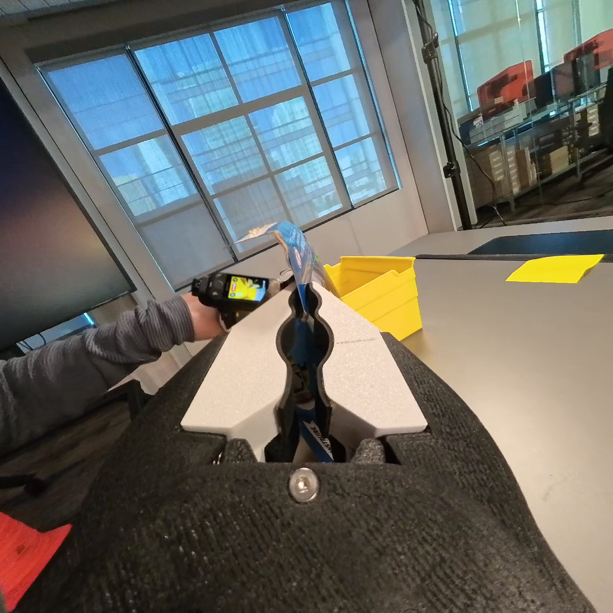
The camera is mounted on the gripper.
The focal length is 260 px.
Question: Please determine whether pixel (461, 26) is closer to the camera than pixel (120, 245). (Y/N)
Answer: N

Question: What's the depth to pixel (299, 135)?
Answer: Roughly 9.4 feet

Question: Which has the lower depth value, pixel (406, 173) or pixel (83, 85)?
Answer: Pixel (83, 85)

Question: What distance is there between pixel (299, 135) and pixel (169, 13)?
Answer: Roughly 4.7 feet

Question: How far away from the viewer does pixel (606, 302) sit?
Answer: Roughly 0.9 feet

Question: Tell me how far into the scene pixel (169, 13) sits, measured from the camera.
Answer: Roughly 7.4 feet

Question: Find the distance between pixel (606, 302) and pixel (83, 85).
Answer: Roughly 11.5 feet

